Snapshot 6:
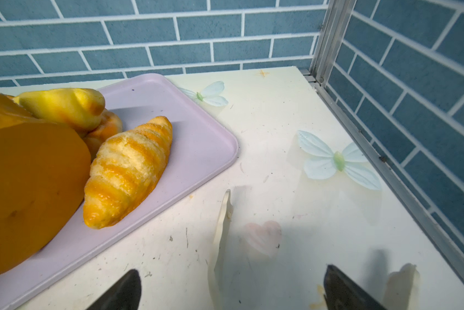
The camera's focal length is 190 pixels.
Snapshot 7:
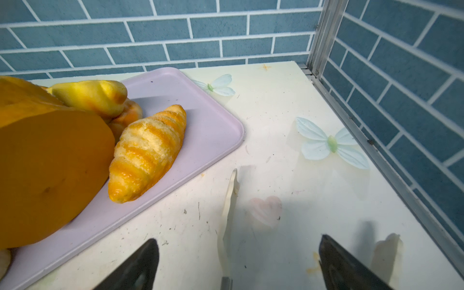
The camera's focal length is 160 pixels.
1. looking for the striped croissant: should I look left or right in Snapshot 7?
left
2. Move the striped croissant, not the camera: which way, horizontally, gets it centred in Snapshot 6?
right
